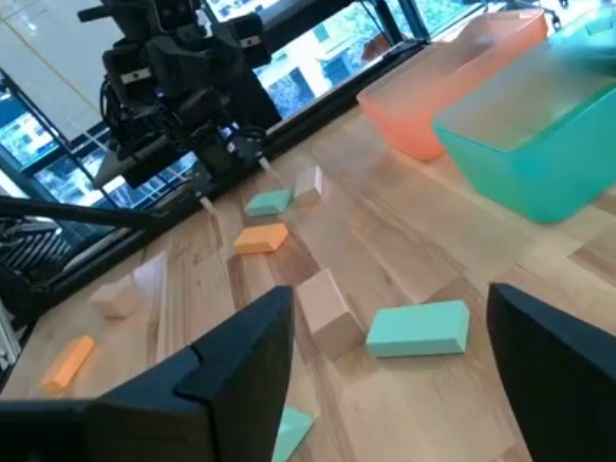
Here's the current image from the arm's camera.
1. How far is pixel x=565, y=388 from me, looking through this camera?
0.07 metres.
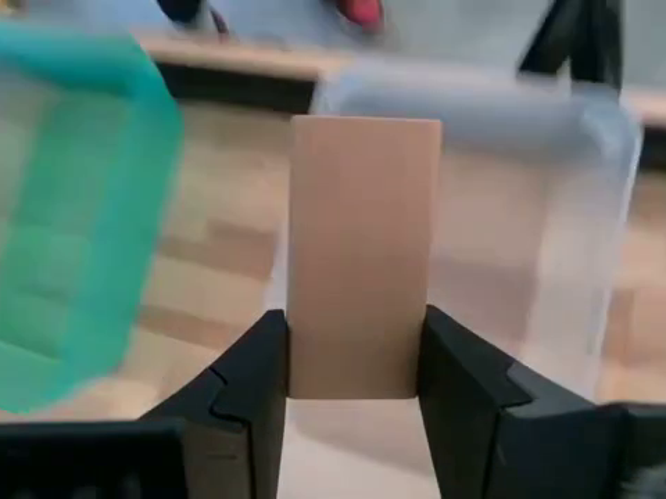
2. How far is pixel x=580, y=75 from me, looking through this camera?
0.21 metres.
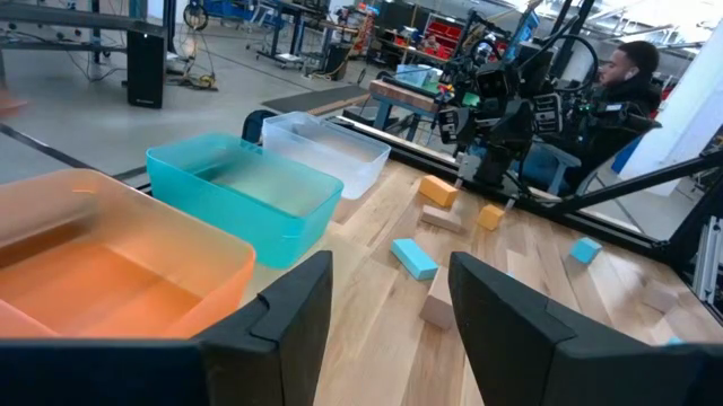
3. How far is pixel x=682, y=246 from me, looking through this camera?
0.66 metres.
